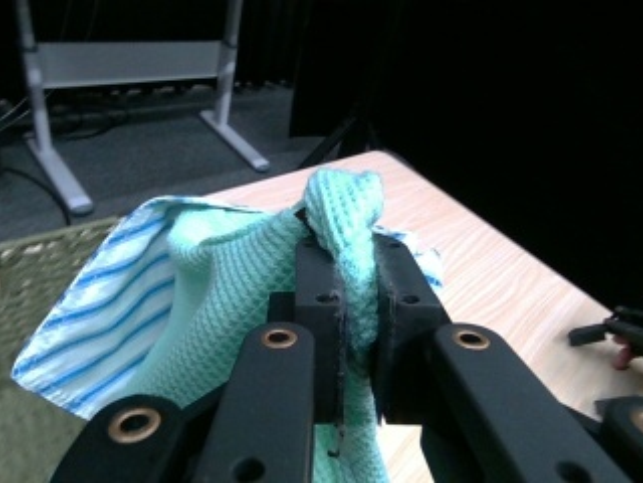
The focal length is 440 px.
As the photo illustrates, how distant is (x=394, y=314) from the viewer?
0.254 feet

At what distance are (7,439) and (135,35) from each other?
5.779 ft

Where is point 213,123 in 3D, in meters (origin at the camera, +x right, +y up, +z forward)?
(-0.510, 0.557, 2.052)

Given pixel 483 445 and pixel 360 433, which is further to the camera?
pixel 360 433

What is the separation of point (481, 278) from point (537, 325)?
8.9 cm

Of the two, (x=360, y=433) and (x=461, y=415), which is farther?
(x=360, y=433)

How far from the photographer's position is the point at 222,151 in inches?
75.68

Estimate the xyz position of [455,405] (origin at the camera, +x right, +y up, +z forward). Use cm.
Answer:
(1.9, -2.3, 6.2)

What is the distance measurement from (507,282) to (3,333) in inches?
22.67

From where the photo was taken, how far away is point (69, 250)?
325 millimetres

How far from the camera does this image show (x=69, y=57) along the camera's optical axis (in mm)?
1446

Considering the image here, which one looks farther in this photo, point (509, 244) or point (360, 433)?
point (509, 244)

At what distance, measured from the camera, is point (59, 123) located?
1.740 meters

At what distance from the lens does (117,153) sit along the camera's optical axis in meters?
1.721

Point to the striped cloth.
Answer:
(99,318)

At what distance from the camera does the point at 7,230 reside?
4.257ft

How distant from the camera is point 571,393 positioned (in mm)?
486

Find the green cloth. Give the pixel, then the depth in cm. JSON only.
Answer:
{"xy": [340, 216], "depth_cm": 9.7}

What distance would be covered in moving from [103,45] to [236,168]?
0.654 m
